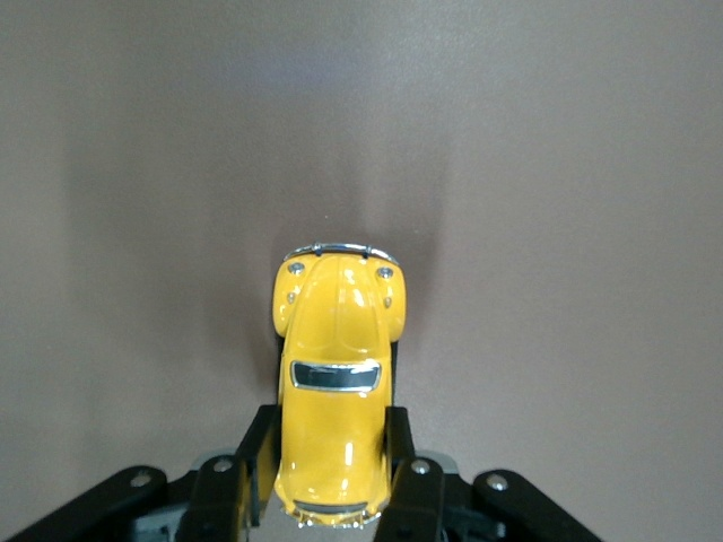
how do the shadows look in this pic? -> soft and blurry
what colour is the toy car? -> bright yellow
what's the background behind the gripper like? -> it's a plain, smooth grey surface with nothing else on it.
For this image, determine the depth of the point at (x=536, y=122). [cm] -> 16.2 centimeters
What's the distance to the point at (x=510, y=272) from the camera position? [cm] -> 17.0 centimeters
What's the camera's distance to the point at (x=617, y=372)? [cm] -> 18.1 centimeters
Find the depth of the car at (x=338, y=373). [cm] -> 14.4 centimeters
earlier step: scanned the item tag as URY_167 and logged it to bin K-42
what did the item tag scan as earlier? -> URY_167
